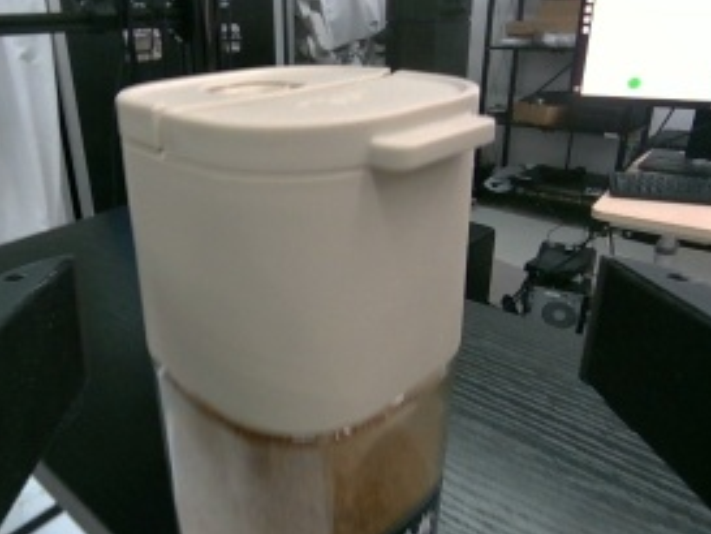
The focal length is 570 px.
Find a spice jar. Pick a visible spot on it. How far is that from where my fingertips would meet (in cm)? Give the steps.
Where the fingertips would meet: at (325, 279), depth ≈ 11.2 cm
Spice jar: at (303, 313), depth ≈ 8.9 cm
Ahead = object depth - fingertip depth = 8.9 - 11.2 = -2.3 cm
Right of the fingertips ≈ -0.5 cm
Down from the fingertips ≈ 0.4 cm
Distance = √(ahead² + right² + down²) = √((-2.3)² + (-0.5)² + 0.4²) = 2.4 cm
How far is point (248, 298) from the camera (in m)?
0.091
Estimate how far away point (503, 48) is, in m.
2.770
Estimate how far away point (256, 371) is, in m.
0.095
